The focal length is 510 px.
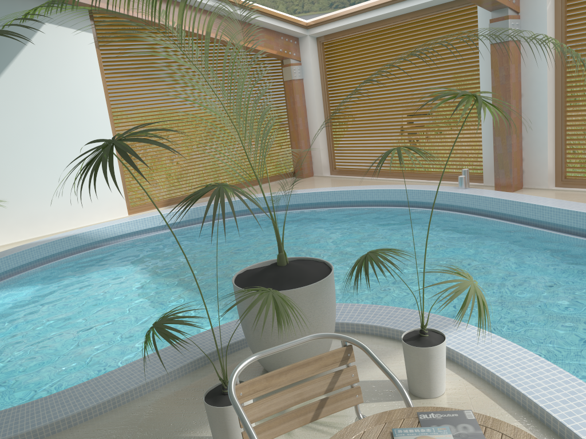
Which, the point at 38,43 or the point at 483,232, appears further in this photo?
the point at 38,43

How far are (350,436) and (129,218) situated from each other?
316 inches

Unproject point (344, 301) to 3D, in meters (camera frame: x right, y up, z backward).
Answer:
(0.51, -0.81, -5.01)

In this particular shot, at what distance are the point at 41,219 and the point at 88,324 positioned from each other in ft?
13.4

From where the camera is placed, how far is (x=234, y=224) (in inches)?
352

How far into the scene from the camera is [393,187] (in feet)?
28.7

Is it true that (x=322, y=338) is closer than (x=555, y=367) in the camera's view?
Yes

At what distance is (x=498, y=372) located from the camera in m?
2.88

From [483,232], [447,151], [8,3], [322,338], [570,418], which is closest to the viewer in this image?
[322,338]

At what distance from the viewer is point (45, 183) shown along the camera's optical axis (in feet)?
28.0

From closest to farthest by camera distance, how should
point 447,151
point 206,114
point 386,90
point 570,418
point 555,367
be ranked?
point 570,418 → point 555,367 → point 386,90 → point 447,151 → point 206,114

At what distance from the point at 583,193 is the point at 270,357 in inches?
231

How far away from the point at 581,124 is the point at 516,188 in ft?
4.11

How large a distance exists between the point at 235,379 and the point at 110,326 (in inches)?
141

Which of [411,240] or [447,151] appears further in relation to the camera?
[447,151]

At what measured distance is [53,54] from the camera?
8.40m

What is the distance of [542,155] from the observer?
749 centimetres

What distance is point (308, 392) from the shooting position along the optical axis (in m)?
2.08

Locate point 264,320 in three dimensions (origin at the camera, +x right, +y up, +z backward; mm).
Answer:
(-129, -461, -2305)

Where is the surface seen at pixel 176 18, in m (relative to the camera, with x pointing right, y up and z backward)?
(-2.13, 3.70, -9.30)

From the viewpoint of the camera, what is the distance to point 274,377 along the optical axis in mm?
2024

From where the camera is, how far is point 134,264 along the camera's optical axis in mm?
7226

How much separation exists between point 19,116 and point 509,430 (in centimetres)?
870
